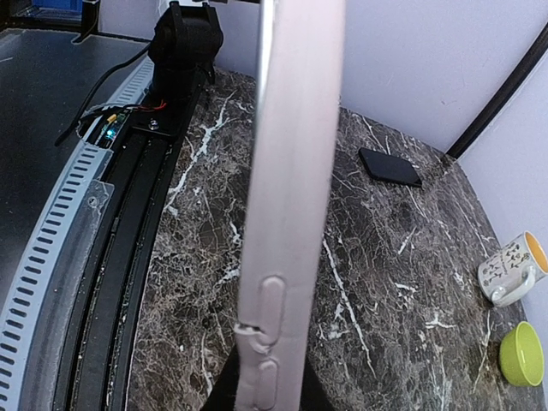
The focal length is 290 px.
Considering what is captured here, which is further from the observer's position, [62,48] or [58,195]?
[62,48]

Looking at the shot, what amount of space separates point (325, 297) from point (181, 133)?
282mm

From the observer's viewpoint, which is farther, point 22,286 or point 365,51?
point 365,51

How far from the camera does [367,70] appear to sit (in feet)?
1.95

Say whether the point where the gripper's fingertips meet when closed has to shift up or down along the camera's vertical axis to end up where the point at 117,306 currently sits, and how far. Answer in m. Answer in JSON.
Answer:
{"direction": "down", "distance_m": 0.036}

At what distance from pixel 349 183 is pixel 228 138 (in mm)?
198

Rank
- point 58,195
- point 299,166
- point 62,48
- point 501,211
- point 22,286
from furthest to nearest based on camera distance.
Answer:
1. point 501,211
2. point 62,48
3. point 58,195
4. point 22,286
5. point 299,166

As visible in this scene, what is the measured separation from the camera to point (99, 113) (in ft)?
1.15

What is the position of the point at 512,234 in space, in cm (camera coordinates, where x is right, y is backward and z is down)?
(59.6, -53.3, 6.8)

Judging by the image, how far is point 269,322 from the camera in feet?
0.17

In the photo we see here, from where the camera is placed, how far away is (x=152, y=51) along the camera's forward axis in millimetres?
332

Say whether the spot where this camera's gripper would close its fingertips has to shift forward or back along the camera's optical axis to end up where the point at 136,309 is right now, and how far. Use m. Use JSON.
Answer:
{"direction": "forward", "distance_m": 0.137}

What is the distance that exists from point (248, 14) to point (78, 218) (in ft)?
1.60

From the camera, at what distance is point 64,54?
0.41 metres

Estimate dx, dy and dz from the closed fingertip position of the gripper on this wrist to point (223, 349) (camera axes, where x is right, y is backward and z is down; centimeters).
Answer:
(-3.8, -14.1, 7.4)

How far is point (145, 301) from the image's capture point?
237 millimetres

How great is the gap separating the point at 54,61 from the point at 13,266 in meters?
0.40

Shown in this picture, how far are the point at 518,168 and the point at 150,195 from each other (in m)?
0.80

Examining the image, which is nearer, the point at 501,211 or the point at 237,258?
the point at 237,258

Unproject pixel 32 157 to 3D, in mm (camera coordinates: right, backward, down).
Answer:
(-280, -271, -58)

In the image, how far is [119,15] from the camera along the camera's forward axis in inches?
18.92

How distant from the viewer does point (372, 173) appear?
1.558 ft

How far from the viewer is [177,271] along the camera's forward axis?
0.27 metres

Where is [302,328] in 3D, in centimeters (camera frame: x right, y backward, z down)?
(0.7, -5.2, 2.3)

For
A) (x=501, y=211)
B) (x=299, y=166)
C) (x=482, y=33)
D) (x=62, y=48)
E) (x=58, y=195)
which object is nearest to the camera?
(x=299, y=166)

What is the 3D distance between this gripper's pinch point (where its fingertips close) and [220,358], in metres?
0.16

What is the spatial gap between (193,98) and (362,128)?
0.35m
